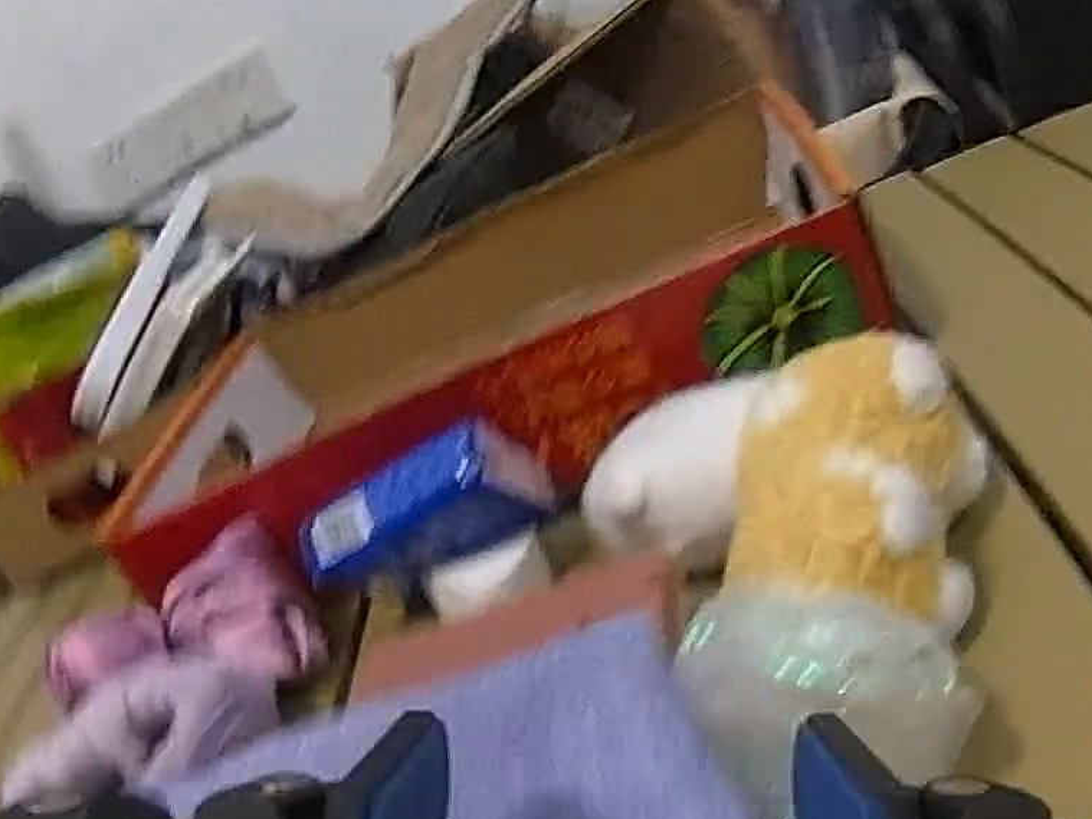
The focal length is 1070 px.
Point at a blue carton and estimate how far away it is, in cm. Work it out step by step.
Position in the image: (468, 488)
Endpoints: (396, 459), (446, 558)
Span in pixels = √((446 − 396)² + (558 − 459)²) = 111 px
True span ≈ 3.7 cm
Depth = focal length × true span / span in pixels = 1070 × 3.7 / 111 = 35.7 cm
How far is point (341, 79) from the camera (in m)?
1.069
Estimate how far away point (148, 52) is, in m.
1.040
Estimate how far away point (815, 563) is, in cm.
24.4
